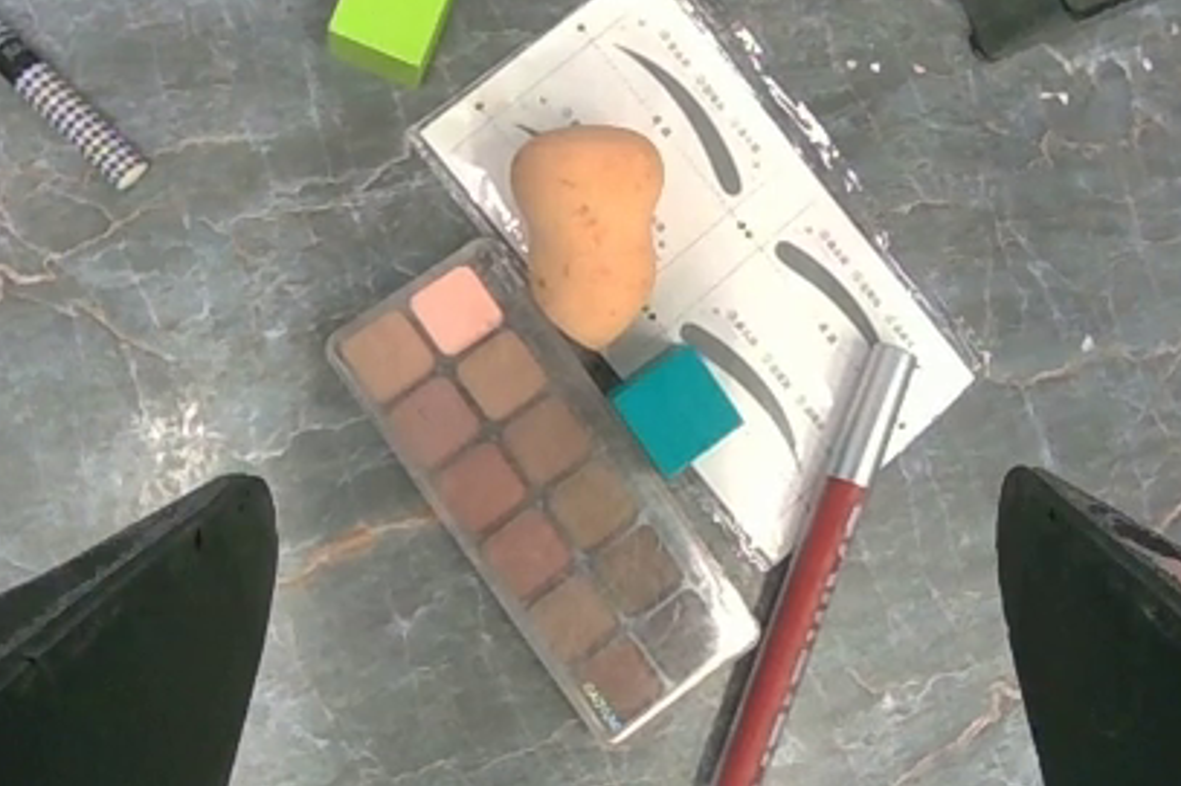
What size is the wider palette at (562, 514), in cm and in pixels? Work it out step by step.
Physical span ≈ 12.8 cm
Edge pixels: (407, 290), (683, 689)
Apparent span = √((683 − 407)² + (689 − 290)²) = 485 px
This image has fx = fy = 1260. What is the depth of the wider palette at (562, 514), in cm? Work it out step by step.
Distance from the camera = focal length × physical span ÷ apparent span = 1260 × 12.8 ÷ 485 = 33.3 cm
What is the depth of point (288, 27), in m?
0.327
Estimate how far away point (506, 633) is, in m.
0.329
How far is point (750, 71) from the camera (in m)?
0.354
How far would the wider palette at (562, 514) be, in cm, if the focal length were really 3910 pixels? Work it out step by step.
Distance from the camera = focal length × physical span ÷ apparent span = 3910 × 12.8 ÷ 485 = 103.2 cm
